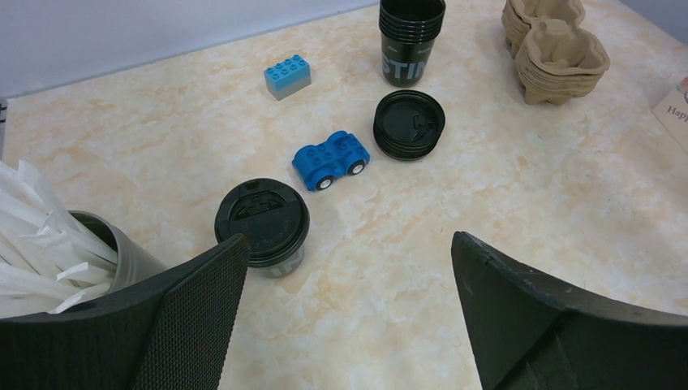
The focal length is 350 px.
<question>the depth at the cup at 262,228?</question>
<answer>32.5 cm</answer>
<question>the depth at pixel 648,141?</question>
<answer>50.6 cm</answer>
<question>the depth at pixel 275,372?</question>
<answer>35.3 cm</answer>
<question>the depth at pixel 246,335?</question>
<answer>37.1 cm</answer>
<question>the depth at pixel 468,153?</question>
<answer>49.6 cm</answer>
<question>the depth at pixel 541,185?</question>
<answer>46.8 cm</answer>
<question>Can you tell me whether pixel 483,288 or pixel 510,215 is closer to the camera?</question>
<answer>pixel 483,288</answer>
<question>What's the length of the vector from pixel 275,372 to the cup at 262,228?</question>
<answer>15.1 cm</answer>
